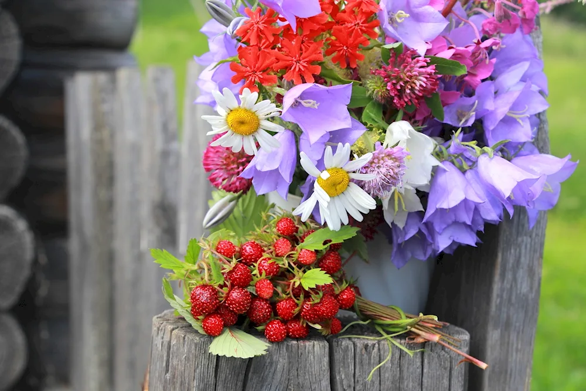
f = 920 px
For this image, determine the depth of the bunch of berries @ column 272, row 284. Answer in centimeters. 49.1
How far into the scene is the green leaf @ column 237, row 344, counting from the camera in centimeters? 46.7
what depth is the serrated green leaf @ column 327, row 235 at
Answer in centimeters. 48.7
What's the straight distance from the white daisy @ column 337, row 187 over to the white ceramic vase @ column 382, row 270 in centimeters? 9.6
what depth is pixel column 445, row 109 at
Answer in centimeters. 51.0
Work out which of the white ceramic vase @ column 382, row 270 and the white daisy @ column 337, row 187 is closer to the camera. white daisy
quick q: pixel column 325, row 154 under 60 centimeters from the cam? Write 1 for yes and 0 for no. 1
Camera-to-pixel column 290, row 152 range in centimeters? 48.6
